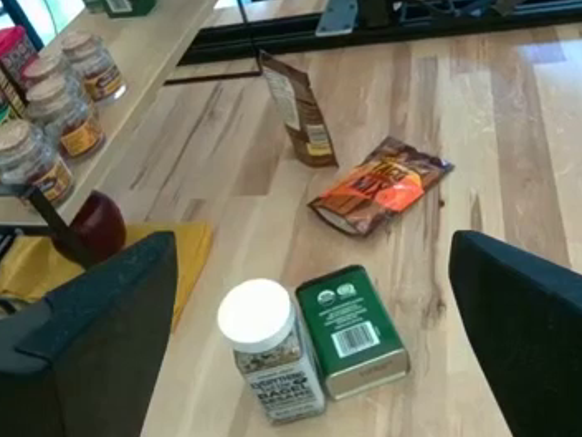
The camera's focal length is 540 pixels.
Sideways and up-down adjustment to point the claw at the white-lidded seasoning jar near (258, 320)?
1.0 cm left and 13.4 cm down.

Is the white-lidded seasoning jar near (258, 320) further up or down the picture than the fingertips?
Down.

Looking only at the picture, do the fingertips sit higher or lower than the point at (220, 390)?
Higher.

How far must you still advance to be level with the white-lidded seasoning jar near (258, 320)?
16.9 cm.

